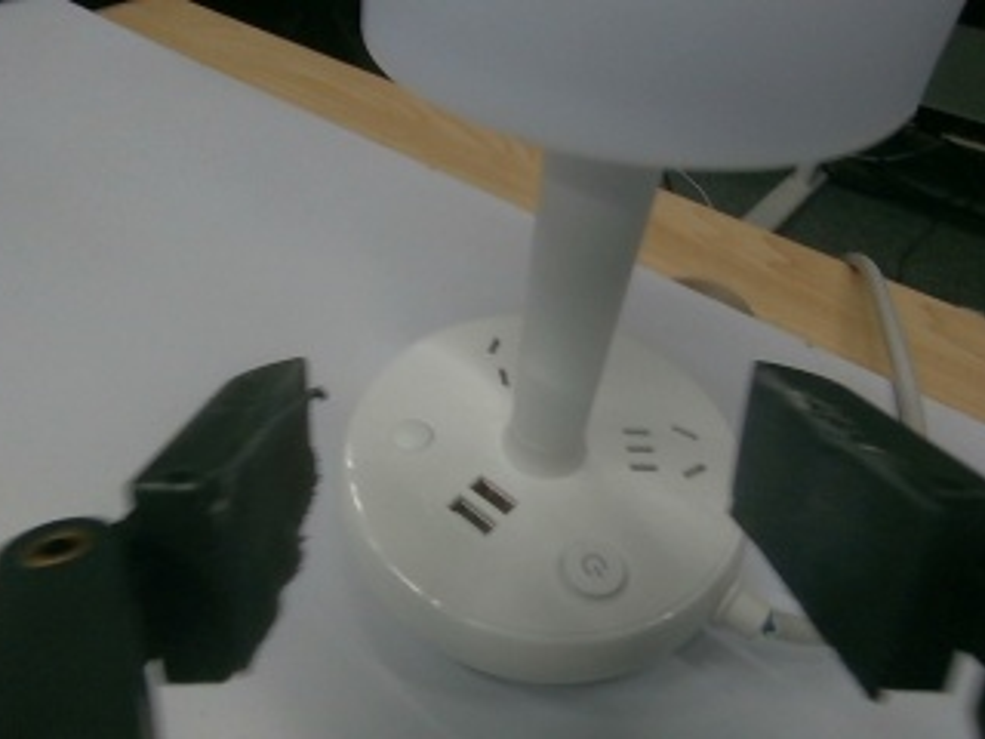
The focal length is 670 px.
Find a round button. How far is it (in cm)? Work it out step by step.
Location: (592, 565)
Edge pixels: (561, 569), (626, 569)
Size in the image = 626 − 561 = 65 px
Actual size ≈ 1.6 cm
Distance = focal length × actual size / size in the image = 670 × 1.6 / 65 = 16.5 cm
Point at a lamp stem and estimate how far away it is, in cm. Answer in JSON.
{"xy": [595, 192], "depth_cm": 12.4}
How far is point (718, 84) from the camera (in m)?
0.082
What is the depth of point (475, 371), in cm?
21.0
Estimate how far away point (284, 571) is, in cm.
8.5
